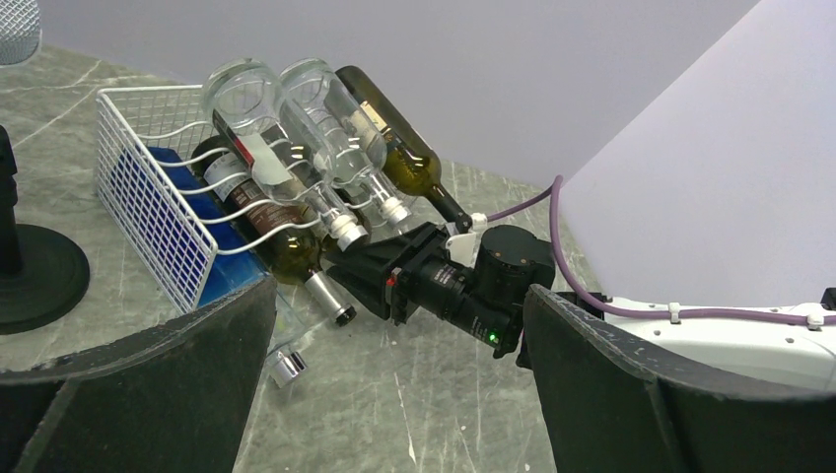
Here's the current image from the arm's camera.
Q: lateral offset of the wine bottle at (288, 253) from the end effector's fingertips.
15.0 cm to the left

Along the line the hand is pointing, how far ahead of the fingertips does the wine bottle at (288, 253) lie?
22.7 cm

